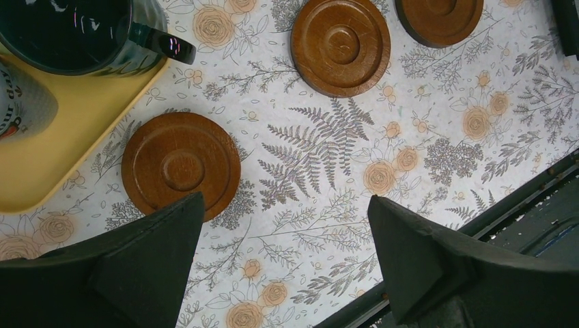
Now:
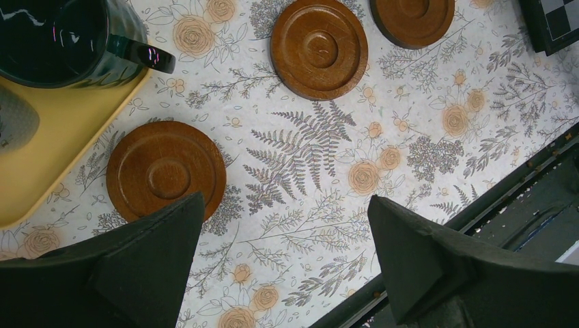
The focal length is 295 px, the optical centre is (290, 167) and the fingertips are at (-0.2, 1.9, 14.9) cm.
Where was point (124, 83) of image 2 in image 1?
[143, 72]
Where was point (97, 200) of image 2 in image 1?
[112, 189]
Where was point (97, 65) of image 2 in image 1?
[119, 54]
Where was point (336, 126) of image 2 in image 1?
[353, 124]
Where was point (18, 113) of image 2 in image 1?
[38, 98]
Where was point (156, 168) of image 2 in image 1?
[171, 159]
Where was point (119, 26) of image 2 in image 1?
[141, 14]
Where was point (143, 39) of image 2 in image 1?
[164, 28]
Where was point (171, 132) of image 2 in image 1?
[187, 123]
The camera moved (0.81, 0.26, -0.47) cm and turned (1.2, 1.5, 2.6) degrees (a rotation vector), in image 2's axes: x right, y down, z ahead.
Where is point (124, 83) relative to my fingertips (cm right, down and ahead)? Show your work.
Same point in image 1: (143, 72)
Lens distortion: small
Corrected for the turn = (143, 72) rotated by (-1.2, -1.5, -2.6) degrees = (130, 84)
Shift in x = 130 - 124 = 6 px, too small to triangulate
Depth by eye ≈ 26.0 cm
Right of the camera ≈ -14.9 cm
Down from the camera ≈ -7.5 cm
Offset = (right, down, depth) - fingertips = (-14.9, -7.5, 26.0) - (-0.2, 1.9, 14.9) = (-14.7, -9.4, 11.1) cm
Between the fingers? no
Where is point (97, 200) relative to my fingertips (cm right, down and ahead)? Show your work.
Same point in image 1: (112, 189)
Lens distortion: small
Corrected for the turn = (112, 189) rotated by (-1.2, -1.5, -2.6) degrees = (102, 204)
Shift in x = 102 - 97 = 5 px, too small to triangulate
Depth by eye ≈ 27.6 cm
Right of the camera ≈ -18.3 cm
Down from the camera ≈ 3.2 cm
Offset = (right, down, depth) - fingertips = (-18.3, 3.2, 27.6) - (-0.2, 1.9, 14.9) = (-18.1, 1.3, 12.7) cm
Between the fingers? no
